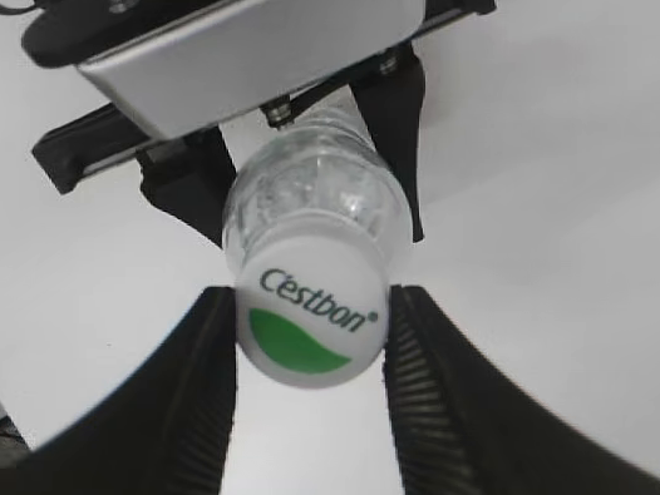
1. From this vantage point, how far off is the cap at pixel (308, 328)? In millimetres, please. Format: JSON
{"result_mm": 119}
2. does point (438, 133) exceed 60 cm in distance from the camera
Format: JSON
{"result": false}
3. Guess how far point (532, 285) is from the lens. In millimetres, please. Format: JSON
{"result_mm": 297}
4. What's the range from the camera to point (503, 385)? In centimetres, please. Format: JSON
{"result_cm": 8.6}
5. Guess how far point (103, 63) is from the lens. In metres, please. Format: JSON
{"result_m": 0.116}
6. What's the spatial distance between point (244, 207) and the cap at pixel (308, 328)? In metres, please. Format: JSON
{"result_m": 0.058}
